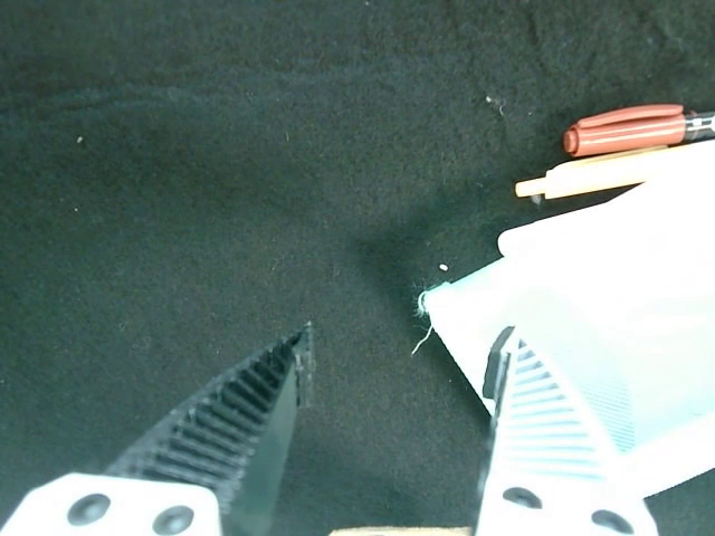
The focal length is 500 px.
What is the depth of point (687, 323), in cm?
18.5
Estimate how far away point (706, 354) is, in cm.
18.7
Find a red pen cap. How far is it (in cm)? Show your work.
Pixel: (649, 125)
Edge pixels: (621, 108), (626, 149)
Apparent span = √((626 − 621)² + (149 − 108)²) = 41 px
True span ≈ 1.5 cm
Distance from the camera = focal length × true span / apparent span = 500 × 1.5 / 41 = 18.3 cm
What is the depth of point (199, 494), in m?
0.076
